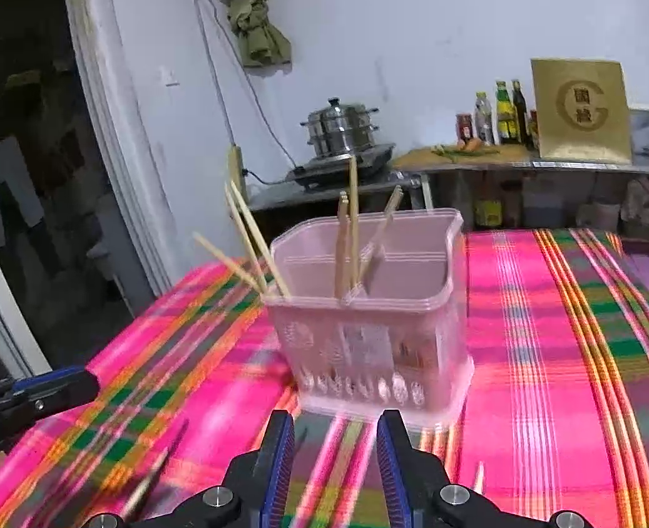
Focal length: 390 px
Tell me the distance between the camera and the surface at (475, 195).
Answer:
141 cm.
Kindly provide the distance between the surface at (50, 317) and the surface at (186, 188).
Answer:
213 cm.
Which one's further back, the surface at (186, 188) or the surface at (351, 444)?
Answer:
The surface at (186, 188).
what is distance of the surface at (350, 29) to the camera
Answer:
145 cm.
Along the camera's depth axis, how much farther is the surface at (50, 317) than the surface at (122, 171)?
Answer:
126 cm.
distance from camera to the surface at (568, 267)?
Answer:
44 cm.
